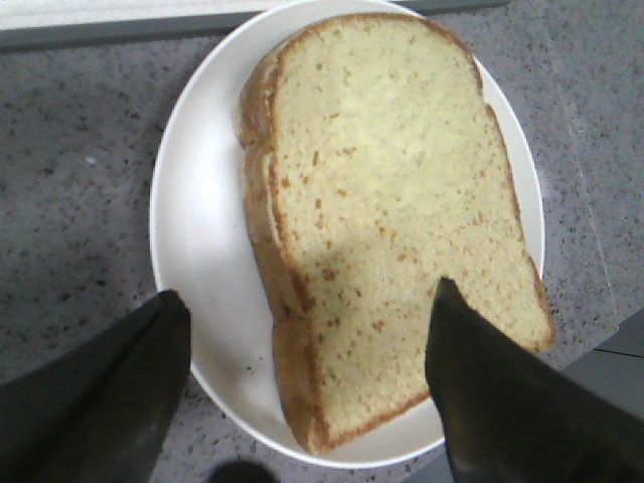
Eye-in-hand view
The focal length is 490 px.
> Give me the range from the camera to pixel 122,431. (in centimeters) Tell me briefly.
The depth of pixel 122,431 is 8.2 centimeters.
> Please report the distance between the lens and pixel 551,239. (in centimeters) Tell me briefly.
Looking through the camera, pixel 551,239 is about 27.4 centimeters away.
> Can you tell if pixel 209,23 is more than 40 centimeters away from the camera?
no
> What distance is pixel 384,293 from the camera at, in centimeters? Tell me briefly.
Pixel 384,293 appears at a camera distance of 17.6 centimeters.
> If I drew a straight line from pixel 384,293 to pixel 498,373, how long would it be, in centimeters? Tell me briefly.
As the crow flies, pixel 384,293 to pixel 498,373 is 9.0 centimeters.
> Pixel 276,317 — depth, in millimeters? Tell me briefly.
From the lens, pixel 276,317 is about 173 millimeters away.
